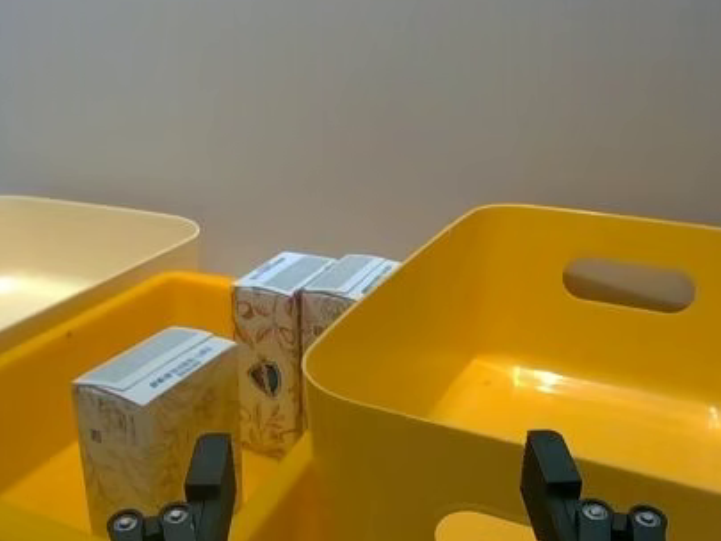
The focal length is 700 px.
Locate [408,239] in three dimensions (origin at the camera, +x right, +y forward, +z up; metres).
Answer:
(0.035, 0.519, 0.022)

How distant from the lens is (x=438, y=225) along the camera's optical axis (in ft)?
1.67

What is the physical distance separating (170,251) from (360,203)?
0.468ft

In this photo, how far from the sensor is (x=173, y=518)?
0.474 ft

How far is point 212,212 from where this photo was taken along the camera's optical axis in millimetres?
573

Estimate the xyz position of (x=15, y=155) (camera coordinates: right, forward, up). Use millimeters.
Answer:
(-314, 630, 104)

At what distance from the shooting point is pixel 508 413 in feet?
1.46

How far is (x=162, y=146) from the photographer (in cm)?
57.1

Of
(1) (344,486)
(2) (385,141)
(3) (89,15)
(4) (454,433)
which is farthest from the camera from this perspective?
(3) (89,15)

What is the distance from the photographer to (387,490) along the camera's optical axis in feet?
0.72

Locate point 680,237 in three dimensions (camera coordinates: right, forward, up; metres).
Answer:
(0.196, 0.435, 0.020)

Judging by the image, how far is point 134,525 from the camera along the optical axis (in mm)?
142

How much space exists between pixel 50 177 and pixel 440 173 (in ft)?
1.17

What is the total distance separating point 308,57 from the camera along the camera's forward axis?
506 millimetres

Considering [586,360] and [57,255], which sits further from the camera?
[57,255]

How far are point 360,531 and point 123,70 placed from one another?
0.46 m

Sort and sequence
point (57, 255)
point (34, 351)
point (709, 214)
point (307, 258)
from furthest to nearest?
1. point (57, 255)
2. point (709, 214)
3. point (307, 258)
4. point (34, 351)

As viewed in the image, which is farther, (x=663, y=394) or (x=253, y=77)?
(x=253, y=77)

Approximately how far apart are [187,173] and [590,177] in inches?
12.17

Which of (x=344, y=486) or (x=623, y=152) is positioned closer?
(x=344, y=486)

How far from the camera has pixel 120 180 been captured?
0.60 meters

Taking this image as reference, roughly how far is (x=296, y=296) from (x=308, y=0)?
0.25m

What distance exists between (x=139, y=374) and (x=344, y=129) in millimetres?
300
